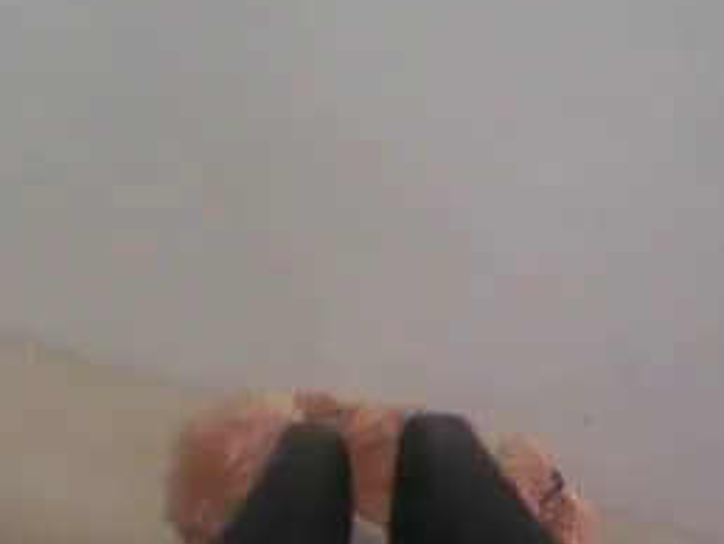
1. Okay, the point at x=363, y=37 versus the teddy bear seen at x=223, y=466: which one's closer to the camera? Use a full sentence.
In the depth comparison of the point at x=363, y=37 and the teddy bear seen at x=223, y=466, the closer one is the teddy bear seen at x=223, y=466.
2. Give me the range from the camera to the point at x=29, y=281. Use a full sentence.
The distance between the camera and the point at x=29, y=281 comes out to 745 mm.
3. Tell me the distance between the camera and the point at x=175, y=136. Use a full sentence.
From the viewpoint of this photo, the point at x=175, y=136 is 706 mm away.
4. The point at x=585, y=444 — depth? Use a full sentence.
The camera is separated from the point at x=585, y=444 by 752 mm.
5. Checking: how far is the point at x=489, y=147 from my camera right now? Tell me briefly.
The depth of the point at x=489, y=147 is 695 mm.
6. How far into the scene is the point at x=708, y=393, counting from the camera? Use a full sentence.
In this image, the depth of the point at x=708, y=393 is roughly 734 mm.
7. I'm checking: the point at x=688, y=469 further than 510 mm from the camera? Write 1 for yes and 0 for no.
1
